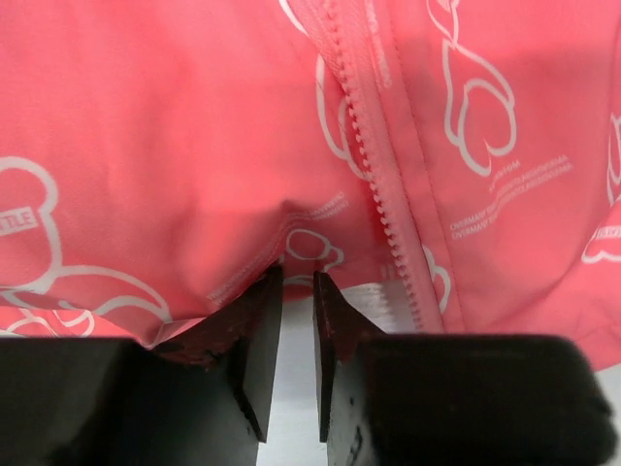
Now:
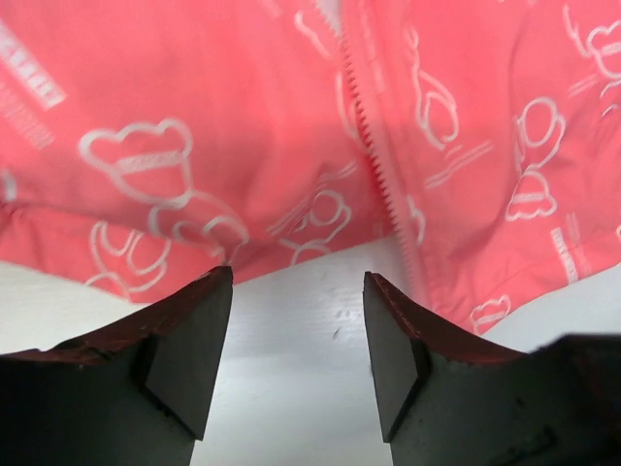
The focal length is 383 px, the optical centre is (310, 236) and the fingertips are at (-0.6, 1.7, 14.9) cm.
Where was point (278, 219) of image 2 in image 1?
[223, 282]
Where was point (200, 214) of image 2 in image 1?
[81, 298]
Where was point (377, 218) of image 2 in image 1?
[386, 260]
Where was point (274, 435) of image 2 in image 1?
out of view
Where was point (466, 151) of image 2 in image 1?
[526, 173]
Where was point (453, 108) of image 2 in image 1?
[510, 104]
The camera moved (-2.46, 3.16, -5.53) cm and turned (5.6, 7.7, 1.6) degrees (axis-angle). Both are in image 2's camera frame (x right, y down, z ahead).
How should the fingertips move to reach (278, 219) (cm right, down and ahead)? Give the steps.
Same point in image 1: (223, 282)
Lens distortion: small
With the camera's turn undone = (223, 282) rotated by (-5.6, -7.7, -1.6) degrees = (167, 327)
Shift in x = 167 - 278 = -111 px
Pixels from centre = 167 - 310 = -143 px
Depth = (focal length * move right - pixels from centre * move ahead) / shift = (383 * (-2.46) - (-143) * (-5.53)) / (-111) = (-942.18 - 790.79) / (-111) = -1732.97 / (-111) = 15.6 cm
Right of the camera = (x - centre x) * depth / focal length = (278 - 310) * 15.6 / 383 = -1.3 cm
Down from the camera = (y - centre y) * depth / focal length = (219 - 236) * 15.6 / 383 = -0.7 cm
Offset = (right, down, depth) - fingertips = (-1.3, -0.7, 15.6) - (-0.6, 1.7, 14.9) = (-0.7, -2.4, 0.7) cm
Is that point where the fingertips would close? no
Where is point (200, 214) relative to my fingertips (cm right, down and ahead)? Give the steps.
Same point in image 1: (81, 298)
Lens distortion: small
With the camera's turn undone = (81, 298) rotated by (-5.6, -7.7, -1.6) degrees = (1, 353)
Shift in x = 1 - 200 = -199 px
Pixels from centre = 1 - 310 = -309 px
Depth = (focal length * move right - pixels from centre * move ahead) / shift = (383 * (-2.46) - (-309) * (-5.53)) / (-199) = (-942.18 - 1708.77) / (-199) = -2650.95 / (-199) = 13.3 cm
Right of the camera = (x - centre x) * depth / focal length = (200 - 310) * 13.3 / 383 = -3.8 cm
Down from the camera = (y - centre y) * depth / focal length = (214 - 236) * 13.3 / 383 = -0.8 cm
Offset = (right, down, depth) - fingertips = (-3.8, -0.8, 13.3) - (-0.6, 1.7, 14.9) = (-3.2, -2.5, -1.6) cm
Is that point where the fingertips would close? no
